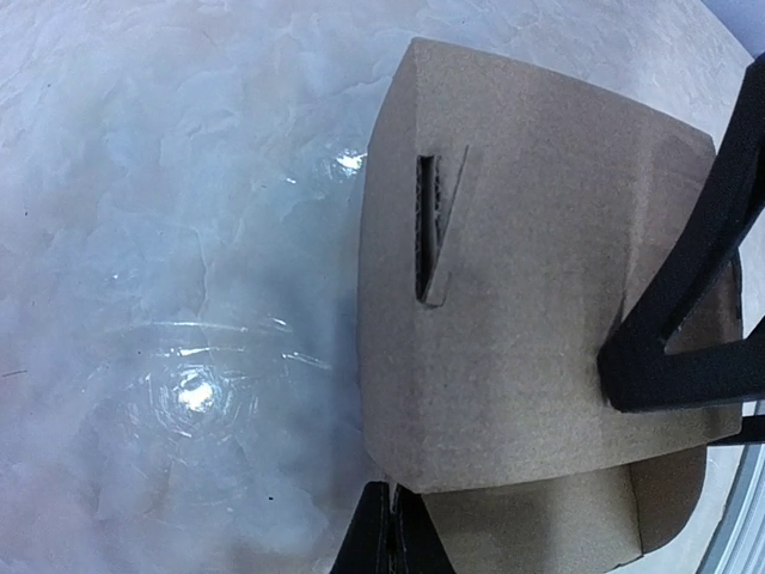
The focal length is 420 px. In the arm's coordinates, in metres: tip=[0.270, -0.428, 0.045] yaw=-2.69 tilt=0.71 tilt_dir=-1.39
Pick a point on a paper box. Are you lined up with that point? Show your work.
Paper box: at (530, 196)
Going straight down, the gripper lands at: (364, 470)
Offset right in the image ≈ 0.026 m
Offset up in the image ≈ 0.067 m
Image right, in the arm's axes = (cos(yaw), sin(yaw)) = (cos(-2.69), sin(-2.69)) = (-0.900, -0.436)
Image up, in the arm's axes = (-sin(yaw), cos(yaw)) = (0.436, -0.900)
Move = offset right · image right + offset up · image up = 0.026 · (-0.900, -0.436) + 0.067 · (0.436, -0.900) = (0.006, -0.072) m
New position = tip + move = (0.270, -0.428) + (0.006, -0.072) = (0.276, -0.500) m
Distance to move = √(0.006² + (-0.072)²) = 0.072 m
Lined up (within 0.02 m)? 0.072 ≥ 0.02, so no
